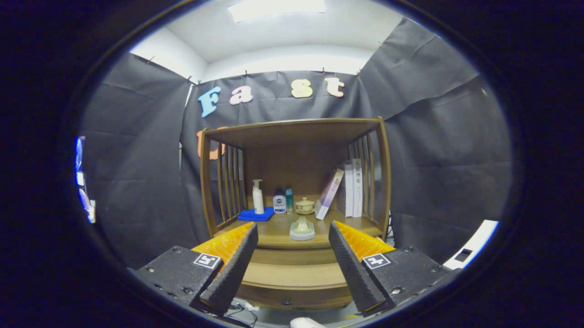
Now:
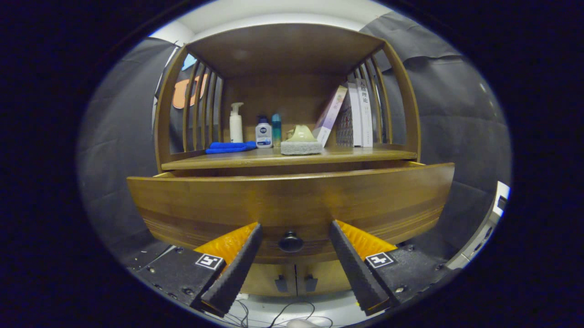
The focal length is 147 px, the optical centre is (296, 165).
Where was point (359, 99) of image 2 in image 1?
[353, 180]
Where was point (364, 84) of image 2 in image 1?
[359, 163]
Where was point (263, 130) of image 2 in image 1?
[278, 201]
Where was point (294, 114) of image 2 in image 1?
[302, 185]
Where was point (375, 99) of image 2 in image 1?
[365, 178]
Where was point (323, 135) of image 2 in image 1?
[322, 212]
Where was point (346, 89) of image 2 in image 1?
[342, 172]
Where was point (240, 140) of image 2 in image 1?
[261, 210]
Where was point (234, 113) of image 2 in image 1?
[256, 188]
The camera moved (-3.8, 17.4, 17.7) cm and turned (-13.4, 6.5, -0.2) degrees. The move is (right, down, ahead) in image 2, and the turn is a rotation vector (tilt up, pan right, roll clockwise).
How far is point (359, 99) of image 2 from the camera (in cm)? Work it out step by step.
Same point in image 1: (353, 180)
Lens distortion: too large to triangulate
Estimated depth ≈ 38.5 cm
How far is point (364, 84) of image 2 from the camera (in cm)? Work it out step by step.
Same point in image 1: (359, 163)
Lens distortion: too large to triangulate
Estimated depth ≈ 37.1 cm
